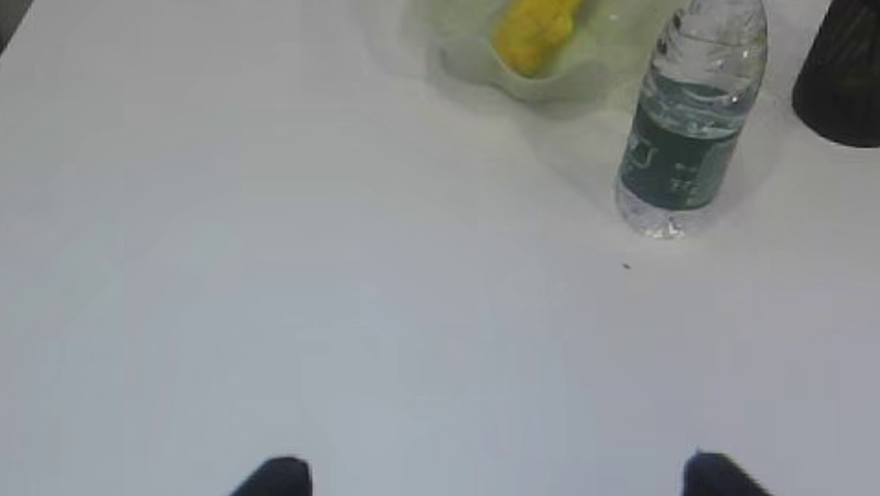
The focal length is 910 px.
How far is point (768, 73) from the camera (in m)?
0.660
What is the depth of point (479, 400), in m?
0.460
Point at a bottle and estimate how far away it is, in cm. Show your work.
Position in the image: (703, 80)
Edge pixels: (651, 63), (752, 98)
Span in the image = √((752 − 651)² + (98 − 63)²) = 107 px
Actual span ≈ 5.5 cm
Distance from the camera = focal length × actual span / span in the image = 910 × 5.5 / 107 = 46.8 cm
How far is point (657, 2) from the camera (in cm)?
65.6
